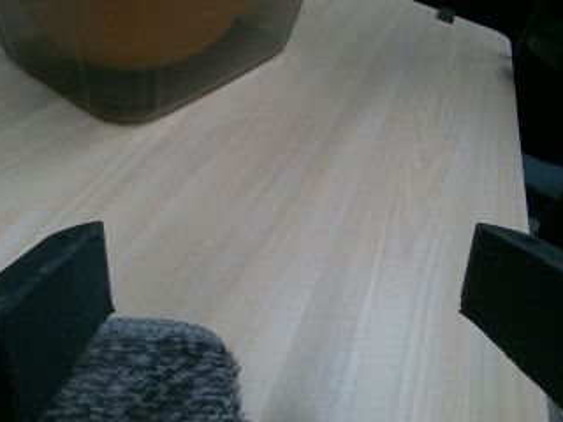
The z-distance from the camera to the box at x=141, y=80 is 20 cm.
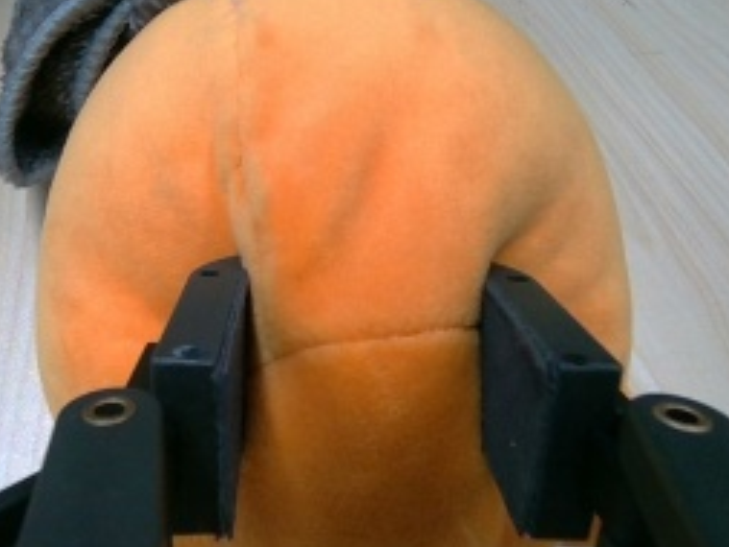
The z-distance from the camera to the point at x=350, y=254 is 9 cm.
